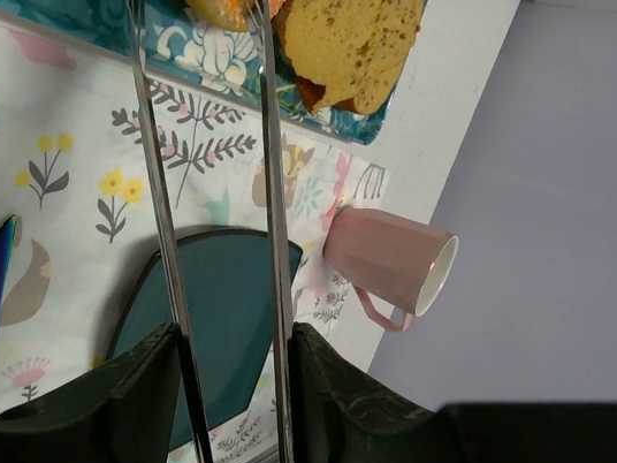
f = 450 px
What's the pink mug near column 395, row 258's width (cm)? 11.9 centimetres
